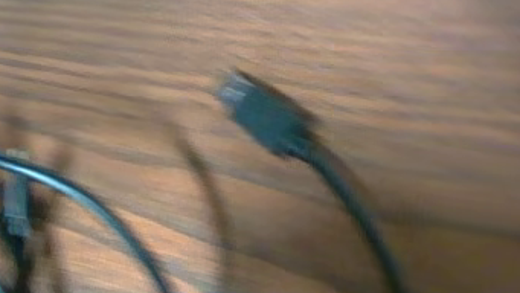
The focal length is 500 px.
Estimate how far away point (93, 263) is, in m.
0.18
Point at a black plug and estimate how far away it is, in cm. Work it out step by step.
Location: (269, 115)
Edges: (252, 135), (282, 94)
Apparent size = √((282 − 252)² + (135 − 94)²) = 51 px
Physical size ≈ 1.9 cm
Distance from the camera = focal length × physical size / apparent size = 500 × 1.9 / 51 = 18.6 cm
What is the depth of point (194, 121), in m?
0.19
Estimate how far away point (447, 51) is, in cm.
16.8
